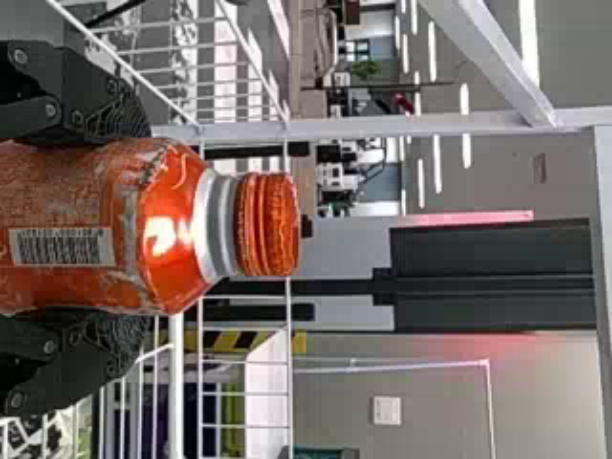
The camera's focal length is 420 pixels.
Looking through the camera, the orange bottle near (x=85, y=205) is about 12.4cm away.
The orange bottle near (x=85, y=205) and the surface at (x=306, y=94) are 673.4cm apart.
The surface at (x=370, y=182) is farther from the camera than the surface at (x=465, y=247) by 679.7cm.
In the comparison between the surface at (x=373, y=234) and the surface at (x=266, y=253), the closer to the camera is the surface at (x=266, y=253).
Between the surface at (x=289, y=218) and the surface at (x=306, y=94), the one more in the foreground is the surface at (x=289, y=218).
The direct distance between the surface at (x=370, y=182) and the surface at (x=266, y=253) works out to 806.2cm.
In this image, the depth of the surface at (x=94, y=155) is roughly 13.6cm.
